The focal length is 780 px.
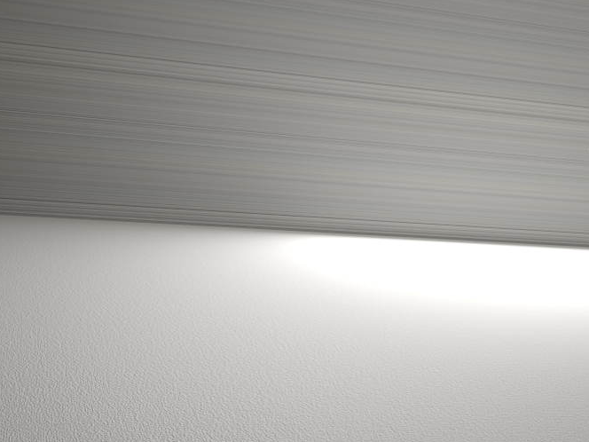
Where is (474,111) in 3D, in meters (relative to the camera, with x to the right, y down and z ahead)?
(1.17, -0.72, 5.21)

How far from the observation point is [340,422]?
1.91 metres

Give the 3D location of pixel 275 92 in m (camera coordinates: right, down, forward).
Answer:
(-0.12, -0.78, 4.74)

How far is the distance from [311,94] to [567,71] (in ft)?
6.01

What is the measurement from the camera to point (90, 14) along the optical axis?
4.31 meters

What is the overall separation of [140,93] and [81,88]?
1.12 feet

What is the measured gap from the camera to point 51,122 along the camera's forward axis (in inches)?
171

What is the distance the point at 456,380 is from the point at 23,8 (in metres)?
3.15

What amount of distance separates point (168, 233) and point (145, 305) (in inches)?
62.4

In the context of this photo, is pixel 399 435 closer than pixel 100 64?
Yes

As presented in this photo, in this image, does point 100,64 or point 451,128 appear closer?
point 100,64

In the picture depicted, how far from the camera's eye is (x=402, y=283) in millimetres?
3649

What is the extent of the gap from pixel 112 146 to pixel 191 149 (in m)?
0.47

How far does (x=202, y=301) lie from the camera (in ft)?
9.52

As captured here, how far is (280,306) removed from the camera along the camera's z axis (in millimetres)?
2959

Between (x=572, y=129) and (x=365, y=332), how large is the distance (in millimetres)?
3353

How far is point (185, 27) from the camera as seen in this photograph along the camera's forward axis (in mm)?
4502

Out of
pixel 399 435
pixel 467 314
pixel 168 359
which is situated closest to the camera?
pixel 399 435

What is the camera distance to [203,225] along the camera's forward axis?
15.5 ft

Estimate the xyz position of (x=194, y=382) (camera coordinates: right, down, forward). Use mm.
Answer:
(-261, 419, 2051)

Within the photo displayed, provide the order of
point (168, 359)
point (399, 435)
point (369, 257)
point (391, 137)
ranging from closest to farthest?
point (399, 435), point (168, 359), point (369, 257), point (391, 137)

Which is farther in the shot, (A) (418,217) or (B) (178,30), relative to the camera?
(A) (418,217)

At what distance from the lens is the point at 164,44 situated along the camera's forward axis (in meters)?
4.47
